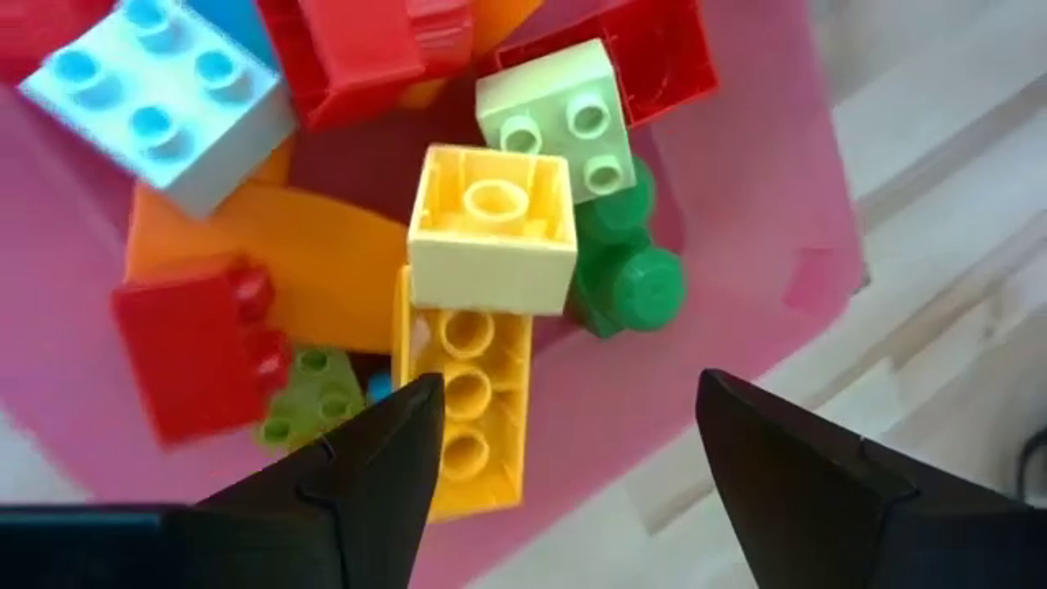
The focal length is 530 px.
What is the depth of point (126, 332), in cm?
9.5
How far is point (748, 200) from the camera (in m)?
0.17
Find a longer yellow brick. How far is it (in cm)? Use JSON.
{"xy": [462, 393], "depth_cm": 13.3}
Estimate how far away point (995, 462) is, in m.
0.33
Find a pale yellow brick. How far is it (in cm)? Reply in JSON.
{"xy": [493, 231], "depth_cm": 10.5}
